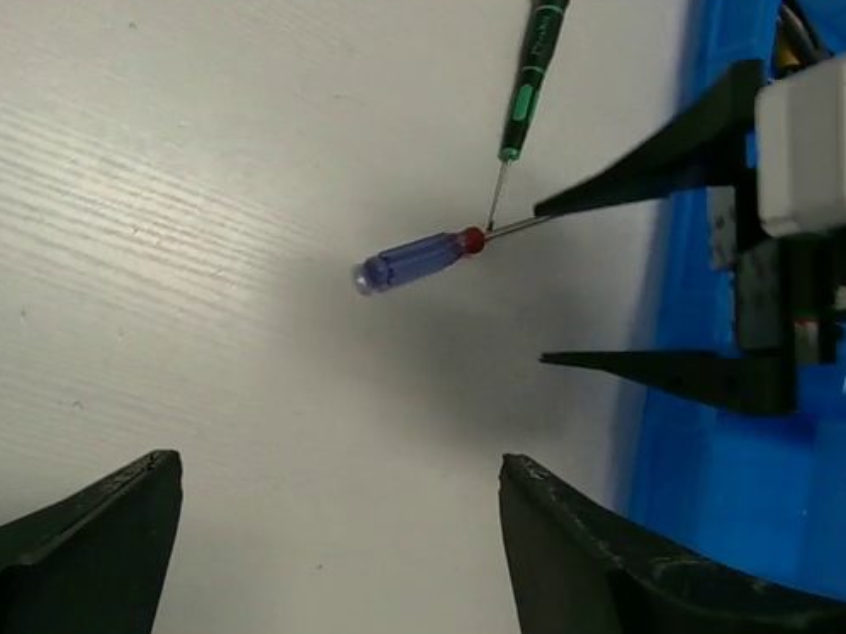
What lateral offset separates the green-handled screwdriver at <530, 72> from the gripper's fingertips? Answer: 9.7 centimetres right
After going 10 centimetres forward, am I still short of the green-handled screwdriver at <530, 72>? Answer yes or no. Answer: Yes
